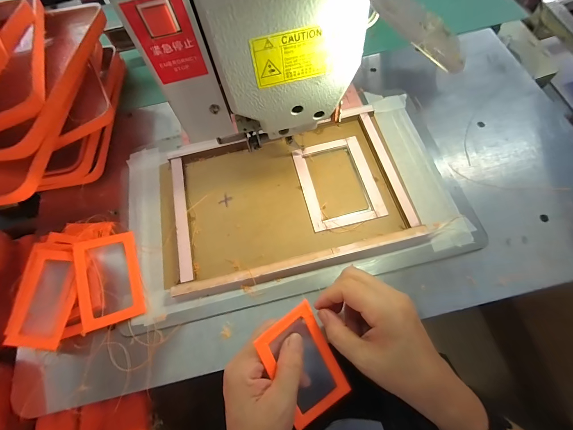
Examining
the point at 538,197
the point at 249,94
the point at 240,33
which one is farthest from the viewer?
the point at 538,197

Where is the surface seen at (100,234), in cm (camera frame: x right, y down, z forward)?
(-23.6, 2.5, 35.6)

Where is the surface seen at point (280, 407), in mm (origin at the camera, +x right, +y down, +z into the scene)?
(-5, 153, 224)

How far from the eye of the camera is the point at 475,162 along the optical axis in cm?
36.8

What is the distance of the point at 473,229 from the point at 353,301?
19.2cm

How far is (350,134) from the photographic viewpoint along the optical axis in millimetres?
394

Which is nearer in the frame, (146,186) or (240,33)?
(240,33)

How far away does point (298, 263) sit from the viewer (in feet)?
1.037

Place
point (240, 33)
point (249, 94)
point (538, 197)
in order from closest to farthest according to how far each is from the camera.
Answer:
point (240, 33)
point (249, 94)
point (538, 197)

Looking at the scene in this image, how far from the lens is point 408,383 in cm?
23.0

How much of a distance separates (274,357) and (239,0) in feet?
0.876

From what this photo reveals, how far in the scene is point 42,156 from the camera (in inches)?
12.33

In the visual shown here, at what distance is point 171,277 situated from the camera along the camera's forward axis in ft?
1.091

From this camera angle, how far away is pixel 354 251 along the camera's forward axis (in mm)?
315

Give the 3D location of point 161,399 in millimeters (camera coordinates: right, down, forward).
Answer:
(-152, 224, 341)

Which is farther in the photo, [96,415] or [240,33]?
[96,415]

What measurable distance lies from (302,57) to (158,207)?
0.878 feet

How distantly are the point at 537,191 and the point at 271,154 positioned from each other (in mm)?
339

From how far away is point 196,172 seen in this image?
38.8 cm

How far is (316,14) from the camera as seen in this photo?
183mm

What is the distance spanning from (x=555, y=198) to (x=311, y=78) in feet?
1.114

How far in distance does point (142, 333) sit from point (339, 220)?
259 mm
